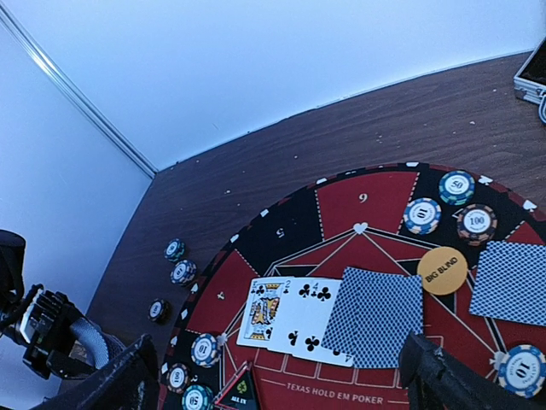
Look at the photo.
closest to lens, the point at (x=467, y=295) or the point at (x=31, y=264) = The point at (x=467, y=295)
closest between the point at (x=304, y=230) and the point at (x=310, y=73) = The point at (x=304, y=230)
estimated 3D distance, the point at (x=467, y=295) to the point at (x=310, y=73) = 46.3 cm
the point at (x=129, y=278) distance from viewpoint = 52.2 cm
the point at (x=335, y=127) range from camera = 46.8 cm
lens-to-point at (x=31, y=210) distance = 52.4 cm
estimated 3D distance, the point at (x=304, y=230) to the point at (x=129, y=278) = 39.1 cm
